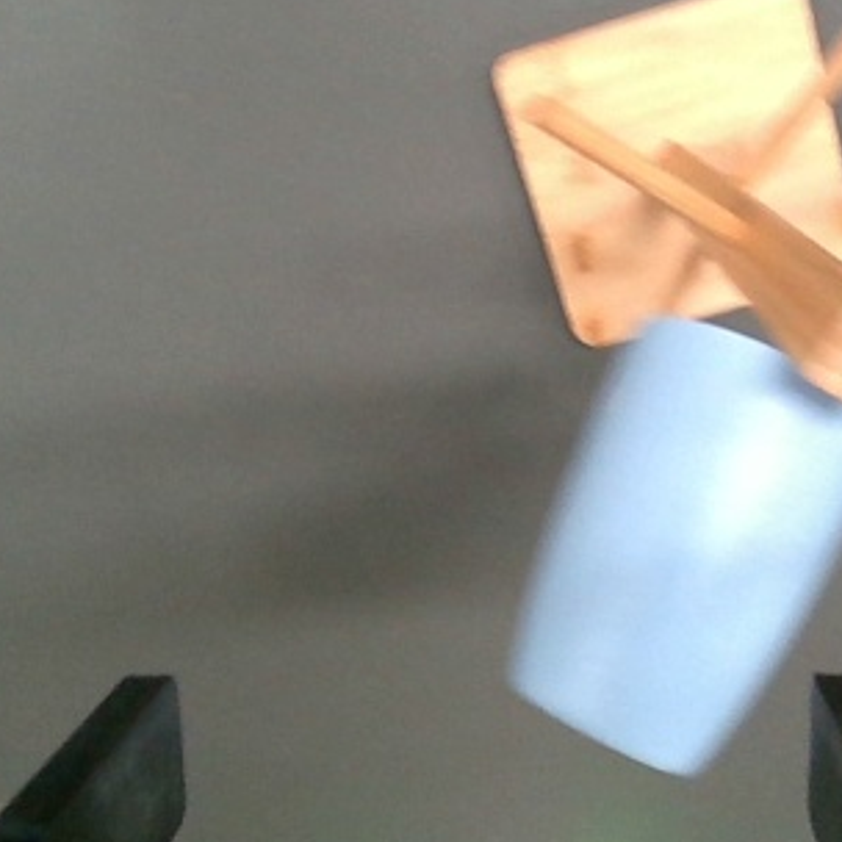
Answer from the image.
For a 18 centimetres opening, is the light-blue cup narrow enough?
Yes
What is the longest measurement of the light-blue cup? (in cm) Digits only.
11.3
At what distance from the camera does the light-blue cup appear? (in cm) Digits only.
26.9
